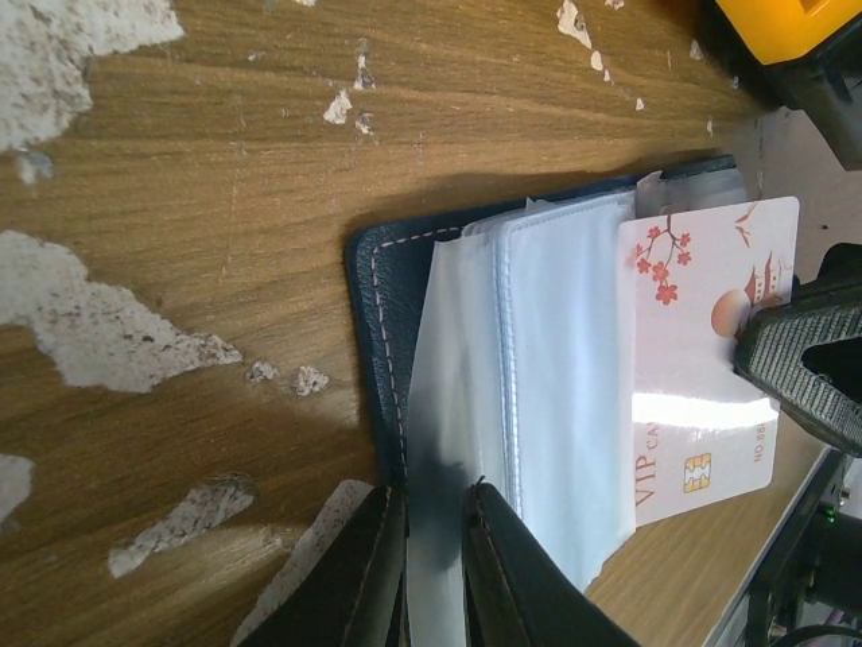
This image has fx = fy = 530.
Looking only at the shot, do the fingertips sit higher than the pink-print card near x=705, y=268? no
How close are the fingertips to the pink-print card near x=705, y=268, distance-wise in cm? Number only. 8.9
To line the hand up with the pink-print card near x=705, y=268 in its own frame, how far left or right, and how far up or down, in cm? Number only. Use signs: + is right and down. [6.6, -3.0]
